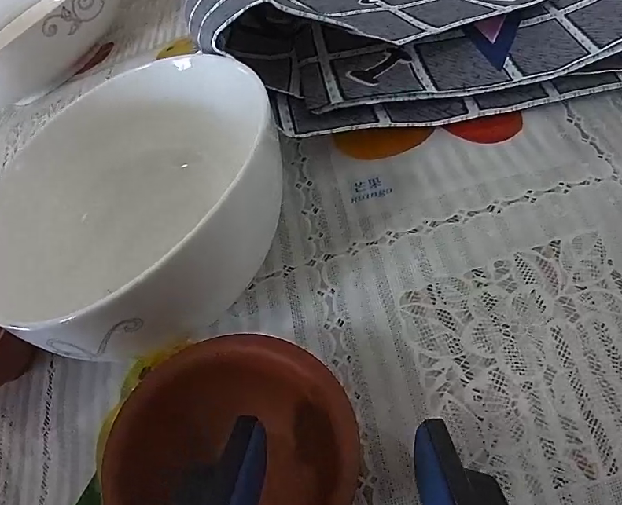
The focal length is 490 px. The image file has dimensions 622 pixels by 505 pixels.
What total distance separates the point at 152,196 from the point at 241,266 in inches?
2.70

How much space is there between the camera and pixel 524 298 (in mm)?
145

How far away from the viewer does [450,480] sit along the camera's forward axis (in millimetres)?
83

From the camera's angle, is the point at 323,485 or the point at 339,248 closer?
the point at 323,485

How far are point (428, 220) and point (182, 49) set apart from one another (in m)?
0.224

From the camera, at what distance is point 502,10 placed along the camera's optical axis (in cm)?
19.4

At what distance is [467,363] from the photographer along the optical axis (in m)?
0.138

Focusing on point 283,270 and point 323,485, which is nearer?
point 323,485

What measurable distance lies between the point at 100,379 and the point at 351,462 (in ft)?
0.378

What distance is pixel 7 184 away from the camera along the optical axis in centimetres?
17.1

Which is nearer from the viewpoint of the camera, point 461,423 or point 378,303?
point 461,423

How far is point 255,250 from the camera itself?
14.3cm

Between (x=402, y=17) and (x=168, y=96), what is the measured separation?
0.374ft

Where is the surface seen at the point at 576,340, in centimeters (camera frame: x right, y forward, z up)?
(8.2, 13.2, -2.6)

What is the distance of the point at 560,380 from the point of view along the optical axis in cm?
12.6

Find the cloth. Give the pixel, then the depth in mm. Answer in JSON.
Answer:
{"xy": [455, 26], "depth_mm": 192}

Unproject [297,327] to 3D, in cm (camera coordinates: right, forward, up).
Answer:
(-0.5, 16.3, -2.5)

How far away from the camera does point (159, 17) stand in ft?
1.281
